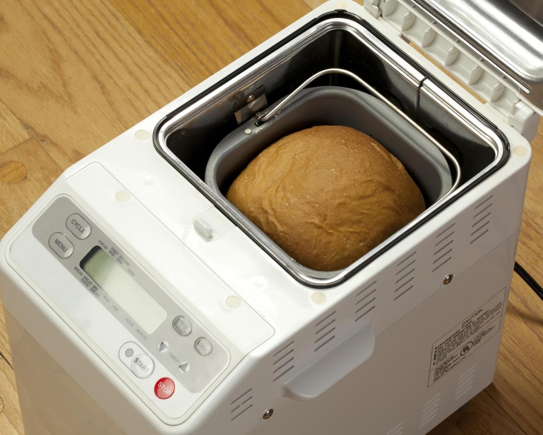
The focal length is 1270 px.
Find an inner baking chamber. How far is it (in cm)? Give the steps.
Location: (285, 76)
Endpoints: (155, 131), (454, 96)
Apparent size = sqrt((454 - 155)^2 + (131 - 96)^2) = 301 px
True size ≈ 20.2 cm
Depth = focal length * true size / apparent size = 1270 * 20.2 / 301 = 85.2 cm
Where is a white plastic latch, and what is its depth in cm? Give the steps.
Location: (524, 120)
Endpoints: (515, 103), (534, 137)
Apparent size = sqrt((534 - 515)^2 + (137 - 103)^2) = 39 px
True size ≈ 2.5 cm
Depth = focal length * true size / apparent size = 1270 * 2.5 / 39 = 81.4 cm
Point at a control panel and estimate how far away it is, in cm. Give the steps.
Location: (134, 307)
Endpoints: (46, 208), (202, 391)
Apparent size = sqrt((202 - 46)^2 + (391 - 208)^2) = 240 px
True size ≈ 14.5 cm
Depth = focal length * true size / apparent size = 1270 * 14.5 / 240 = 76.7 cm
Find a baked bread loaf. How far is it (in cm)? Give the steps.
Location: (327, 195)
Endpoints: (228, 191), (423, 201)
Apparent size = sqrt((423 - 228)^2 + (201 - 191)^2) = 195 px
True size ≈ 12.5 cm
Depth = focal length * true size / apparent size = 1270 * 12.5 / 195 = 81.4 cm
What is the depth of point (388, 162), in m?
0.832
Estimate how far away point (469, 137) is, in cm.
83.0
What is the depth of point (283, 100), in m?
0.864
